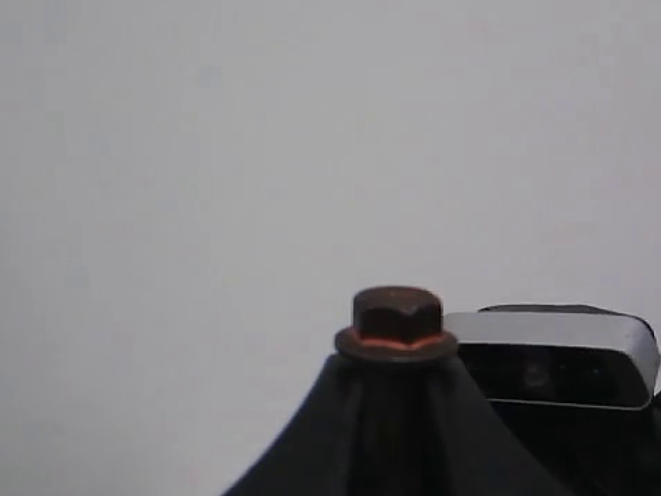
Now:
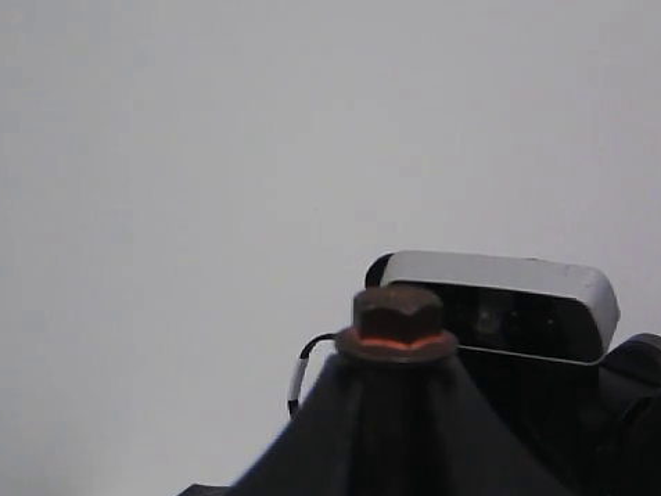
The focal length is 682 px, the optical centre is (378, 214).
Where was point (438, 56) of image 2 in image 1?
[478, 93]
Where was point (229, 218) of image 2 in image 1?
[281, 256]
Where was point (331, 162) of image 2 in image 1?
[378, 199]
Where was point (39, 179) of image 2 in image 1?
[104, 225]
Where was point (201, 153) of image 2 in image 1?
[254, 194]
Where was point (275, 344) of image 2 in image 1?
hidden
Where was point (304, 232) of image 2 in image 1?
[353, 267]
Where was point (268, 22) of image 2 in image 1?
[314, 69]
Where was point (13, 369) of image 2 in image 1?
[82, 406]
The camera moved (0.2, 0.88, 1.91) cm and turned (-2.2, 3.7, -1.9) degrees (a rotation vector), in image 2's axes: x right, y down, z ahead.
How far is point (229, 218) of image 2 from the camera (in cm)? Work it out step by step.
In image 1: (281, 256)
Lens distortion: small
With the camera's turn undone = (281, 256) rotated by (2.2, -3.7, 1.9) degrees = (235, 226)
Shift in y = 226 - 218 = 8 px, too small to triangulate
Estimated depth ~ 69.0 cm
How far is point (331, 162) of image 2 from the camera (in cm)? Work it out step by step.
In image 1: (378, 199)
Lens distortion: small
With the camera's turn undone = (378, 199) rotated by (2.2, -3.7, 1.9) degrees = (335, 172)
Shift in y = 172 - 162 = 10 px
Pixels from centre = 172 - 214 = -42 px
Depth = (focal length * move down - pixels from centre * move ahead) / shift = (682 * 0.88 - (-42) * 1.91) / 10 = (600.16 - (-80.22)) / 10 = 680.38 / 10 = 68.0 cm
